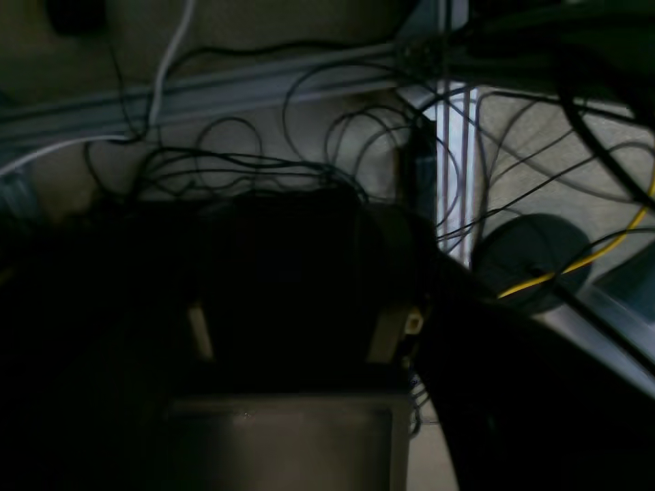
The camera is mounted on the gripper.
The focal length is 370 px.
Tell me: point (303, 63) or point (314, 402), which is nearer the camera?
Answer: point (314, 402)
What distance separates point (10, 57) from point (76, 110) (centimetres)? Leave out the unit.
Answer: 12.5
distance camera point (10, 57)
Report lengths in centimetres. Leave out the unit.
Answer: 55.8
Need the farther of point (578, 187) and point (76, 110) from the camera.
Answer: point (578, 187)
